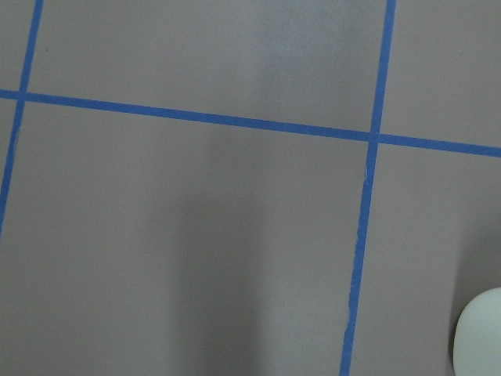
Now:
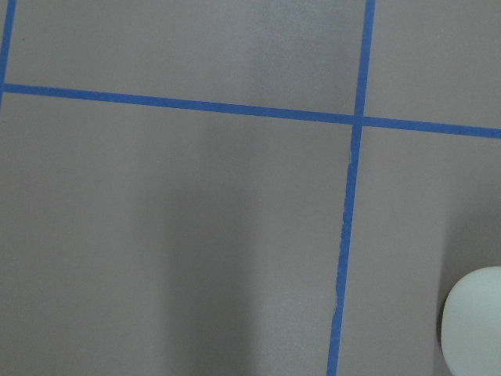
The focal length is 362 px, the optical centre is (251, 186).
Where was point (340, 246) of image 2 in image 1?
[354, 262]
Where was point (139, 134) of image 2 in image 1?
[157, 145]
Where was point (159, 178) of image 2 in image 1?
[176, 190]
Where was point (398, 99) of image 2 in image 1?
[414, 117]
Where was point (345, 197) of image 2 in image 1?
[360, 213]
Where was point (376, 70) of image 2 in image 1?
[393, 88]
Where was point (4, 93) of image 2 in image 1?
[26, 102]
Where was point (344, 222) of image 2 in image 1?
[358, 238]
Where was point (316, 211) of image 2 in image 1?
[331, 227]
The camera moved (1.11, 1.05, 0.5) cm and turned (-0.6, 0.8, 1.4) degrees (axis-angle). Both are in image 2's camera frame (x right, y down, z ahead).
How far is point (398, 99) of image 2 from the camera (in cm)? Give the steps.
In image 1: (414, 117)
Lens distortion: small
With the camera's turn undone = (414, 117) rotated by (0.6, -0.8, -1.4) degrees = (407, 110)
Parallax in y = 110 - 99 = 11 px
Pixels from centre = 110 - 186 = -76 px
Depth = (focal length × move down - pixels from centre × move ahead) / parallax = (362 × 1.05 - (-76) × 0.5) / 11 = (380.1 - (-38)) / 11 = 418.1 / 11 = 38.0 cm
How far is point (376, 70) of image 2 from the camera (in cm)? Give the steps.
In image 1: (393, 88)
Lens distortion: small
With the camera's turn undone = (393, 88) rotated by (0.6, -0.8, -1.4) degrees = (385, 81)
Parallax in y = 81 - 70 = 11 px
Pixels from centre = 81 - 186 = -105 px
Depth = (focal length × move down - pixels from centre × move ahead) / parallax = (362 × 1.05 - (-105) × 0.5) / 11 = (380.1 - (-52.5)) / 11 = 432.6 / 11 = 39.3 cm
